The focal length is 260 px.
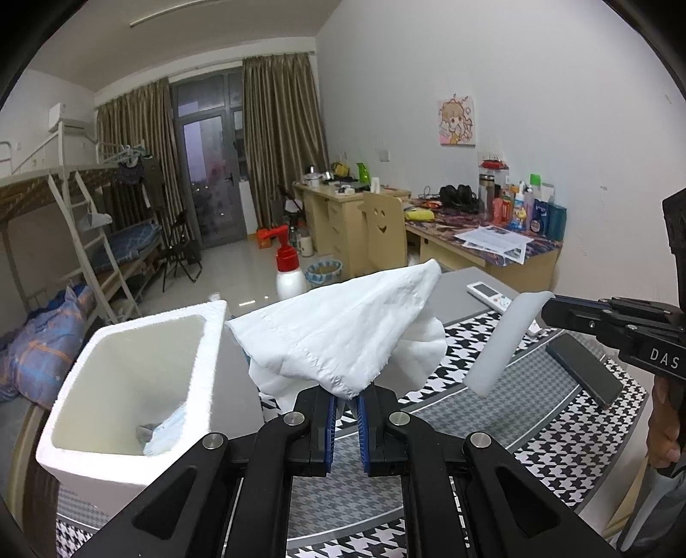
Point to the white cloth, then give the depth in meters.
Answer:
(343, 330), 0.102 meters

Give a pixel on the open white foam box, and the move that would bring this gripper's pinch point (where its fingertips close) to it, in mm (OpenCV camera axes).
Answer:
(128, 374), offset (-237, 47, 78)

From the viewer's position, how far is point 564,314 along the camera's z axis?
12.9 centimetres

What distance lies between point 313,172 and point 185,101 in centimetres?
227.2

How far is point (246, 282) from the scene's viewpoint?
2.387 metres

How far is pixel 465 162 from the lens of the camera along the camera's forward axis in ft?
4.123

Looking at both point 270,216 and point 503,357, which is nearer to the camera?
point 503,357

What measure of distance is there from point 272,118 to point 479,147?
296.3 centimetres

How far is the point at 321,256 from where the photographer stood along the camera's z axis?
2.742 m

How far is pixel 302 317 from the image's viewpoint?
106 millimetres

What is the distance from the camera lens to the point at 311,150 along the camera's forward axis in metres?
3.265

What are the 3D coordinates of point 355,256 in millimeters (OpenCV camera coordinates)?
(72, -310, 1890)

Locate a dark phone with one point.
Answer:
(585,371)

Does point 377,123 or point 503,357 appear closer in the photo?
point 503,357

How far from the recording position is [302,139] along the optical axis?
3.172 m

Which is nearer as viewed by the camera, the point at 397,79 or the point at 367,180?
the point at 397,79

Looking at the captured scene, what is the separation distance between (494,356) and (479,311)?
0.372m

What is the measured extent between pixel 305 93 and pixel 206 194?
79.13 inches

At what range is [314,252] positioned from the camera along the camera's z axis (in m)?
2.859

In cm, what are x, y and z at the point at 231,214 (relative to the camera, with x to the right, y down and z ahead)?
(-165.6, -123.1, 345.5)
